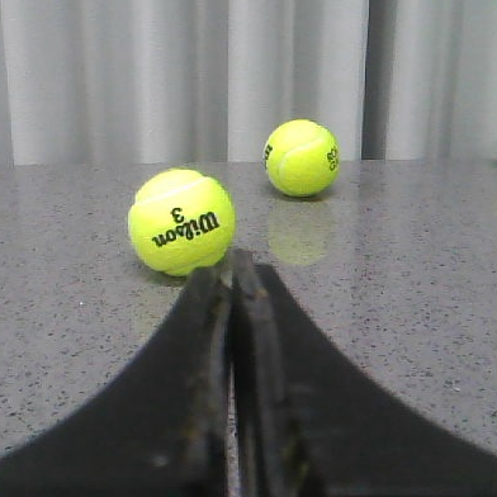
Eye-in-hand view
(1) Does the ball located at 181,218 fit in 30 millimeters of space side to side? Yes or no?
Solution: no
(2) Could you estimate how far the ball located at 181,218 is from the camera? (Unit: millimetres) Number only.
Solution: 371
